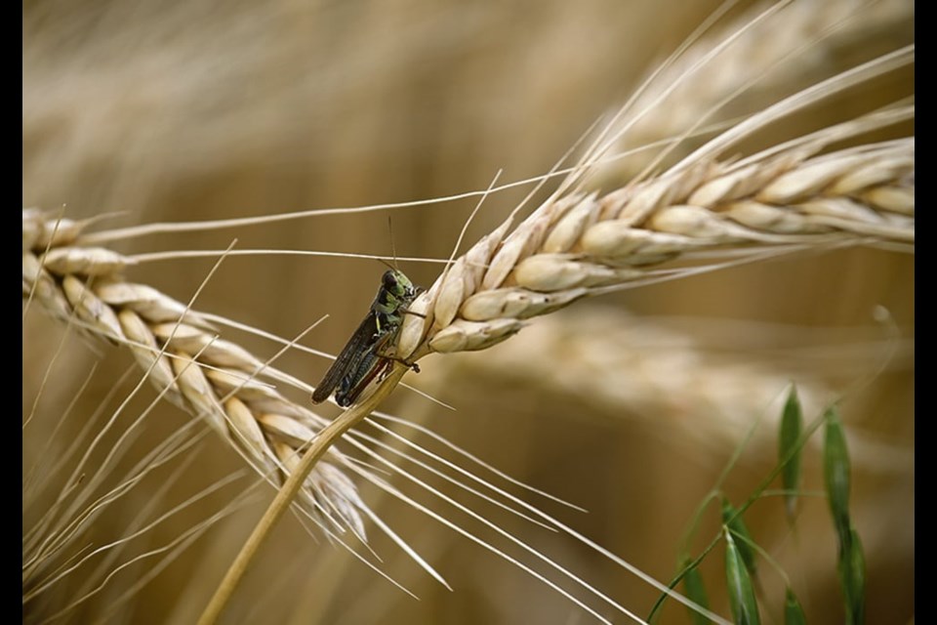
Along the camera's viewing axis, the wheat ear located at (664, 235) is 17.0 centimetres out.
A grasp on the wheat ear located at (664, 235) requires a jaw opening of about 1.2 centimetres.
